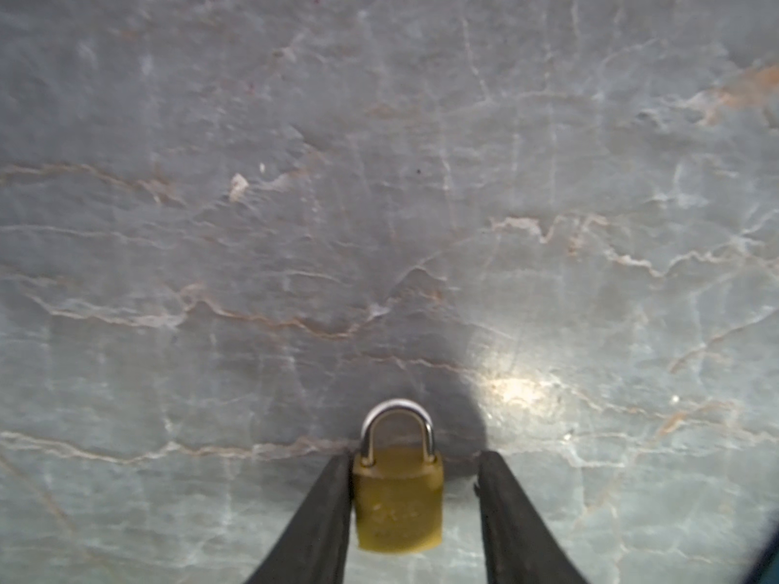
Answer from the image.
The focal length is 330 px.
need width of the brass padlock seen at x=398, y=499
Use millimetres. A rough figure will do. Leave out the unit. 24
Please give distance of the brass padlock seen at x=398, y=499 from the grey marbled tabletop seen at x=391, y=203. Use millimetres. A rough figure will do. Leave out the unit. 73
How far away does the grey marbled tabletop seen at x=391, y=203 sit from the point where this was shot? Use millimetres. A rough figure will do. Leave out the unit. 81
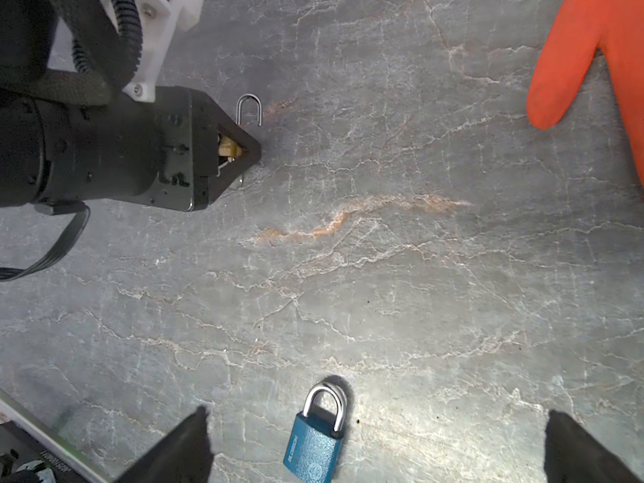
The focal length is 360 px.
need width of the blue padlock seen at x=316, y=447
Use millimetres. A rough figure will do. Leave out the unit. 38
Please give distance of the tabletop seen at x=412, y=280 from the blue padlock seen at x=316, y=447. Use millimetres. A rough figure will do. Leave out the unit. 126
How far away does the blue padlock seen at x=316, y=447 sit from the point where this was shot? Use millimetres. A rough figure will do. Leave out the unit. 247
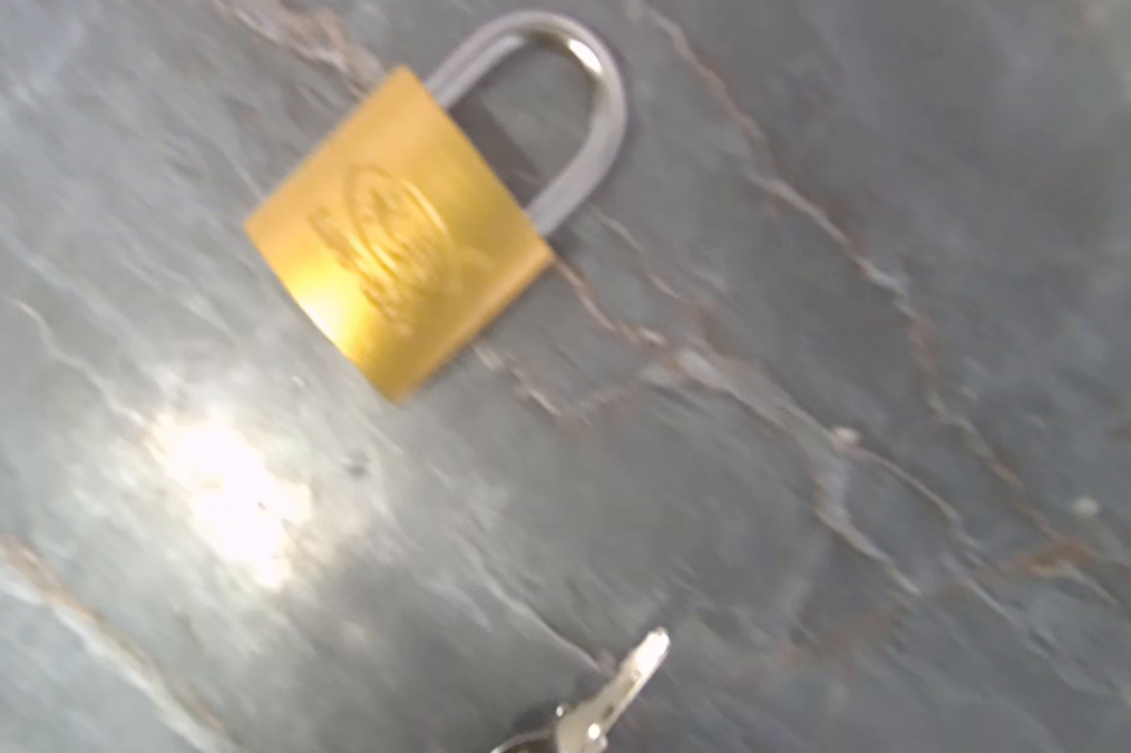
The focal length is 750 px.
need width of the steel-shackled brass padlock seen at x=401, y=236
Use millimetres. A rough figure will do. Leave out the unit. 26
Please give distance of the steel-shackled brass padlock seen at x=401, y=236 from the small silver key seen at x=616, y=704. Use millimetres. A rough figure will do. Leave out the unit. 62
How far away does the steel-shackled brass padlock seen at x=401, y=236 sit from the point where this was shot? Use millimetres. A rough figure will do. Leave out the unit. 81
